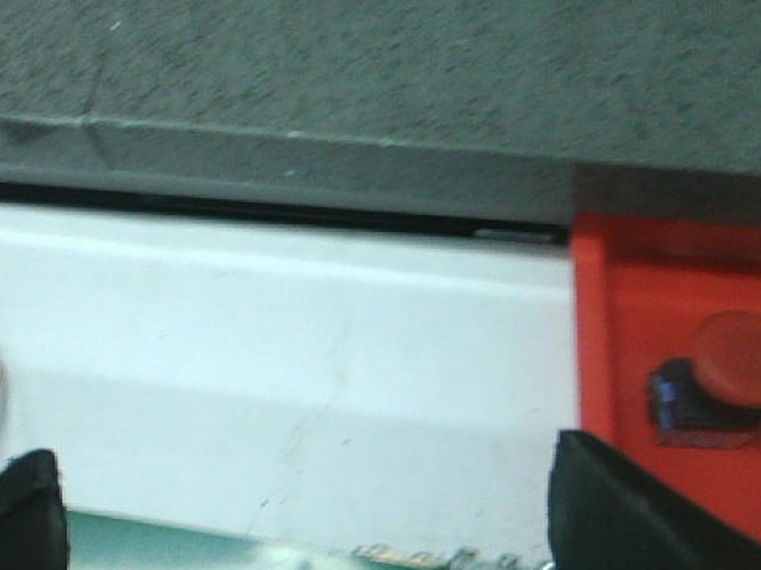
Which side should the gripper move toward to decrease its distance from the red tray seen at (x=651, y=276)? -> right
Please determine whether the red button exceeds 50 centimeters in straight-line distance from the gripper's fingertips. True or false? -> false
Would the gripper fingertips undershoot the red tray seen at (x=651, y=276) given a forward move of 40 centimeters? True or false? -> false
